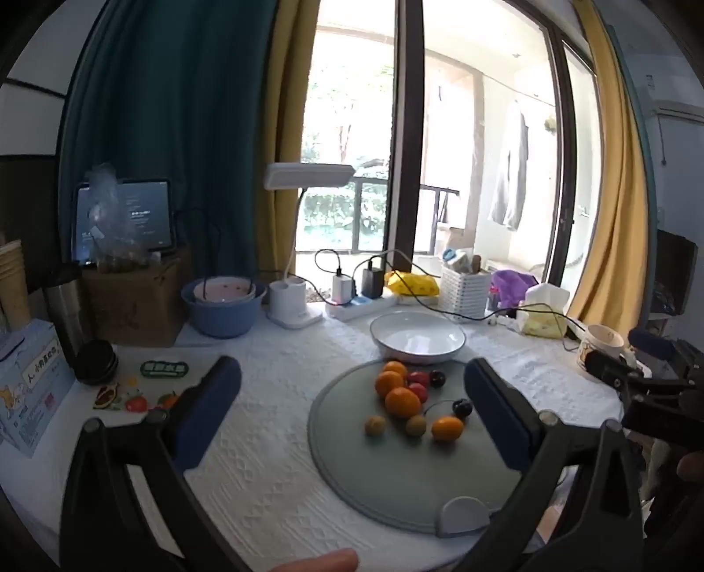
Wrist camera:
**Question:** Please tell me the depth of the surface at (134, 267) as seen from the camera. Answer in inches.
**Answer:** Estimated at 14.0 inches.

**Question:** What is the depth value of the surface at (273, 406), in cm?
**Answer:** Looks like 31.1 centimetres.

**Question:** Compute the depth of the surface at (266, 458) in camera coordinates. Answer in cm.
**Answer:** Estimated at 23.2 centimetres.

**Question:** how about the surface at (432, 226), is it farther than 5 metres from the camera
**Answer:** No.

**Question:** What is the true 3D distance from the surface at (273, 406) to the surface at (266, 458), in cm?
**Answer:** Roughly 8.5 centimetres in a straight line.

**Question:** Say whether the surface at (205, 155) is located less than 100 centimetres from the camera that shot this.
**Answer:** Yes.

